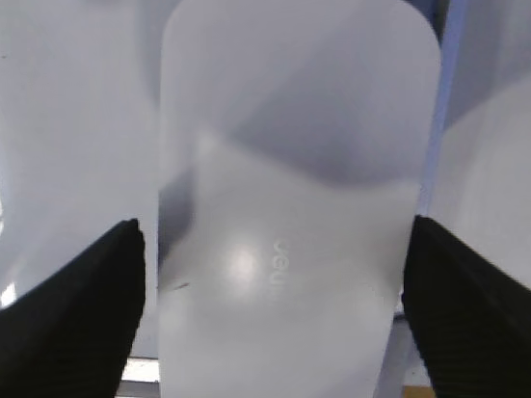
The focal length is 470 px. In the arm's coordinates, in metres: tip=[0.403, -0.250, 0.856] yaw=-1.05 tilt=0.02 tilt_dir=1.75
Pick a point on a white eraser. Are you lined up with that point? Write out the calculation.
White eraser: pixel (293, 176)
Where the gripper would land: (271, 248)
Error right in the image ≈ 0.005 m
Error up in the image ≈ 0.021 m
Image right, in the arm's axes = (cos(yaw), sin(yaw)) = (cos(-1.05), sin(-1.05)) = (0.498, -0.867)
Image up, in the arm's axes = (-sin(yaw), cos(yaw)) = (0.867, 0.498)
Move = error right × image right + error up × image up = 0.005 × (0.498, -0.867) + 0.021 × (0.867, 0.498) = (0.021, 0.006) m
New position = tip + move = (0.403, -0.250) + (0.021, 0.006) = (0.424, -0.244) m
Distance to move = √(0.021² + 0.006²) = 0.022 m
Lined up (within 0.02 m)? 0.022 ≥ 0.02, so no
